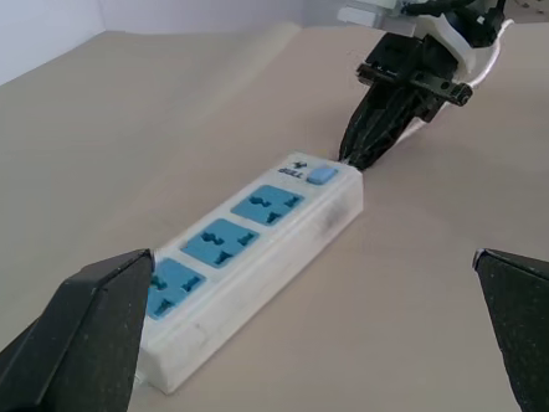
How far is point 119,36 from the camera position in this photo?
820 mm

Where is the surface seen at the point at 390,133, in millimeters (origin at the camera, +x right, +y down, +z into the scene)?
(83, -52, 356)

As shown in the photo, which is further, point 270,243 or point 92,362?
point 270,243

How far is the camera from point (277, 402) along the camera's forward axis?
211 mm

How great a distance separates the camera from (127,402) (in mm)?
84

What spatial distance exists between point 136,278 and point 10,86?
0.698 metres

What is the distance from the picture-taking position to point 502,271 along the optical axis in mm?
92

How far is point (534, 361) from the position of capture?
0.265 feet

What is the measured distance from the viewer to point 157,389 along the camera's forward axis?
0.223m

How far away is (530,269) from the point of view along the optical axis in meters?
0.084

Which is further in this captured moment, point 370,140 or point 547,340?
point 370,140

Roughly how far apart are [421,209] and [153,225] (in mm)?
181

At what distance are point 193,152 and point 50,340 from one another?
1.215 ft

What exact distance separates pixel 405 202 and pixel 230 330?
0.150 meters

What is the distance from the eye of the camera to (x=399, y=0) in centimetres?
31.5

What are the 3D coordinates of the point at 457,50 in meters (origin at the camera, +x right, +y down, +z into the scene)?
(0.123, -0.104, 0.332)

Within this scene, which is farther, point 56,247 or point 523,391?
point 56,247

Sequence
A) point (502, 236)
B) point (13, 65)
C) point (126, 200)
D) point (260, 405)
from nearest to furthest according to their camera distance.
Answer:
point (260, 405) → point (502, 236) → point (126, 200) → point (13, 65)

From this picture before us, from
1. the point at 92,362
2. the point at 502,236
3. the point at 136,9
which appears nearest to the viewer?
the point at 92,362

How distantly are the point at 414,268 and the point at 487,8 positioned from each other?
7.65 inches

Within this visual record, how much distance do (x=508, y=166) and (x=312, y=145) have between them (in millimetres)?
148

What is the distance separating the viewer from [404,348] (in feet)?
0.746

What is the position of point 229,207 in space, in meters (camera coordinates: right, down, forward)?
(-0.027, 0.002, 0.289)
